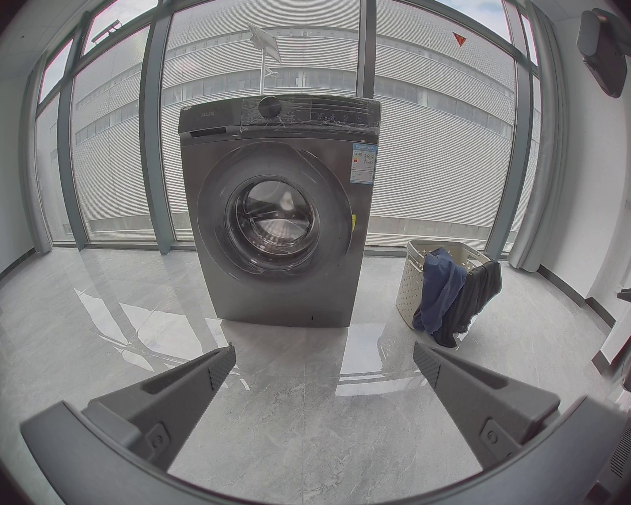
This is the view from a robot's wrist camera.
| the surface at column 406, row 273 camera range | 815 mm |
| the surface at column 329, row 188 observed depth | 487 mm |
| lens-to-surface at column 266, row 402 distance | 497 mm |
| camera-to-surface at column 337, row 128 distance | 438 mm |
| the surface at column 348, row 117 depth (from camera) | 426 mm |
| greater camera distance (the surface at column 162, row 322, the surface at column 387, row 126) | the surface at column 387, row 126 |
